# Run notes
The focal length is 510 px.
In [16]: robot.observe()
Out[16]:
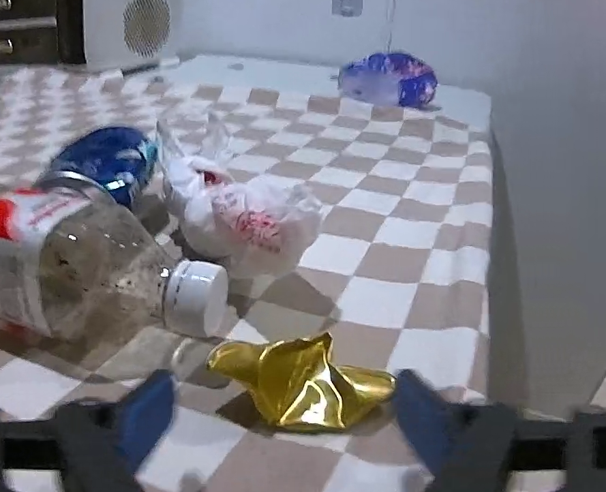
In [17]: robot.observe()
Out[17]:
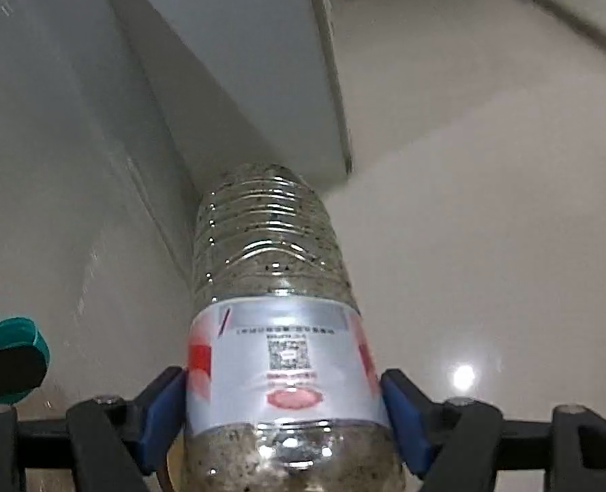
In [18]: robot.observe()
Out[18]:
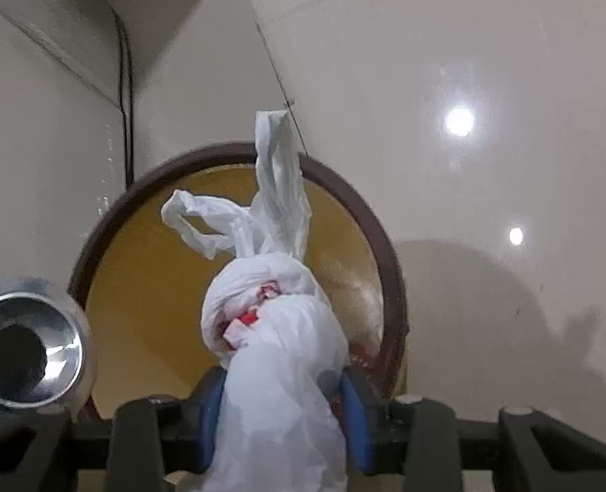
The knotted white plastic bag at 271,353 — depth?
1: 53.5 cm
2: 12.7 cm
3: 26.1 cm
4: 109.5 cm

2

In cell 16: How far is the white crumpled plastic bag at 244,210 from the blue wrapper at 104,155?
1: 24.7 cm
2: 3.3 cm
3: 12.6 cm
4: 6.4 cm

3

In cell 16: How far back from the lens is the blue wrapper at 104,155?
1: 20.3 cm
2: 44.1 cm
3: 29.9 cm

3

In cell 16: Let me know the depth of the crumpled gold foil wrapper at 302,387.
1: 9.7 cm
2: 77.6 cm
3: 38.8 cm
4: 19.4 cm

4

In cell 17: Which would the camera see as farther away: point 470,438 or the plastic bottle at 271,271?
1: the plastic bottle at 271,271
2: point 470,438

1

